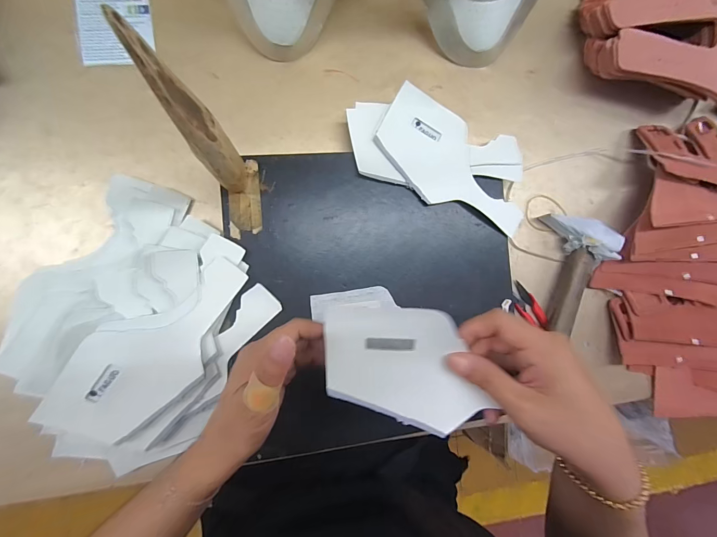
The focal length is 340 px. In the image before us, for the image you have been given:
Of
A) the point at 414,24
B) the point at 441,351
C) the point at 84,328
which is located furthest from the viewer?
the point at 414,24

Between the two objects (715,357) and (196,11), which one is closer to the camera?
(196,11)

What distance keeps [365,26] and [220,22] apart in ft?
0.519

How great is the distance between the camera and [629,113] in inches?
16.31

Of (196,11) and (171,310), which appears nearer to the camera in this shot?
(171,310)

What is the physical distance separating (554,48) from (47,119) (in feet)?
1.872

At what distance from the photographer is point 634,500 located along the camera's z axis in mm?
211

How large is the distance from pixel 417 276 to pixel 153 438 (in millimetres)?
302

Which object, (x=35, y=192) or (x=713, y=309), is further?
(x=713, y=309)

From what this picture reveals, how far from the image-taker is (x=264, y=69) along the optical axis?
37.0 cm

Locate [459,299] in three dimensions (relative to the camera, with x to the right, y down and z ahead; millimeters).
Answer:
(111, 34, 367)

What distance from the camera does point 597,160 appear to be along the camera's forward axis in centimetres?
41.4

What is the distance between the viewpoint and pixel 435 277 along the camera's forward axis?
364 millimetres

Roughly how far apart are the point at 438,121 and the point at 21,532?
5.032 ft

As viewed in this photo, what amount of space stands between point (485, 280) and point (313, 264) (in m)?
0.189

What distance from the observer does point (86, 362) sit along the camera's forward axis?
0.297m

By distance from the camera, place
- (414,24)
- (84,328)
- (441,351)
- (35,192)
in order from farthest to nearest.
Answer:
(414,24) → (35,192) → (84,328) → (441,351)

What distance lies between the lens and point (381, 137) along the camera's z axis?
354 millimetres

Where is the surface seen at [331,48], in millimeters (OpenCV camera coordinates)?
(-30, -249, 377)

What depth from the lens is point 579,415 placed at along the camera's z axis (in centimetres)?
20.7

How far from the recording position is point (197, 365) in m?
0.326

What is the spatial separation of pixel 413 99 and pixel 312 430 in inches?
14.11

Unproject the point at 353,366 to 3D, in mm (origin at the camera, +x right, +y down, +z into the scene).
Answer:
(-4, 71, 246)
